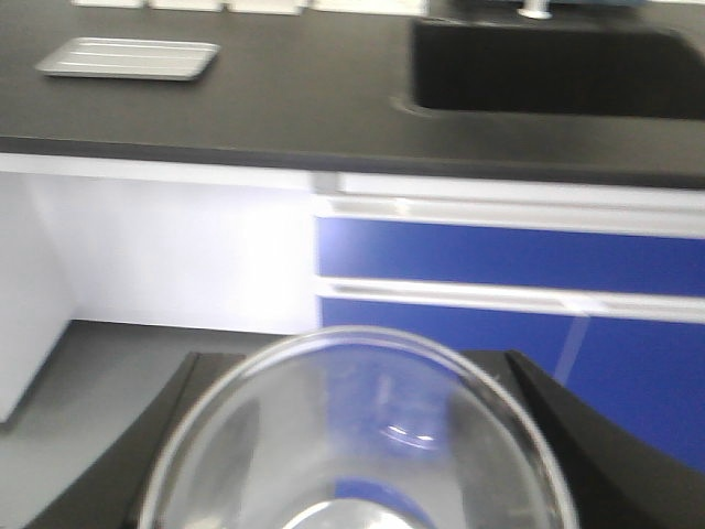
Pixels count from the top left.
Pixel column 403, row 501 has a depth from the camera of 102 mm.
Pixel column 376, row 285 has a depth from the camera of 799 mm.
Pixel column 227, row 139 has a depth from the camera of 698 mm.
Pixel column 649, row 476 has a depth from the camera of 74 mm.
